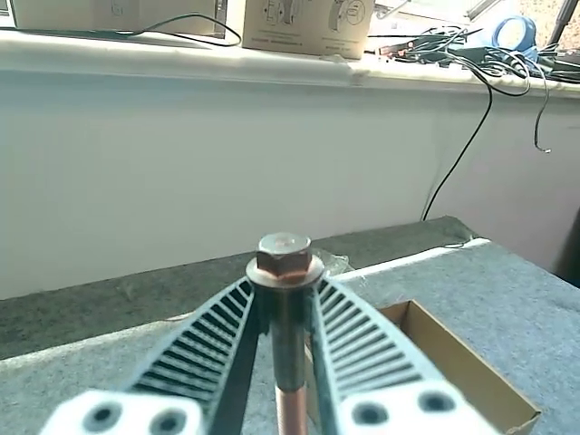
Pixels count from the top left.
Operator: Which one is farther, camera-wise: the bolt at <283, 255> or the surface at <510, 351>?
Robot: The surface at <510, 351> is more distant.
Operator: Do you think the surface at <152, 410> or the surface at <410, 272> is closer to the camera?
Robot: The surface at <152, 410> is closer.
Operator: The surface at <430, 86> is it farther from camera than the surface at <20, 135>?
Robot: yes
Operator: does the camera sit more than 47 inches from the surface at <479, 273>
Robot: no
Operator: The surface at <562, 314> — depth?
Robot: 21.0 inches.
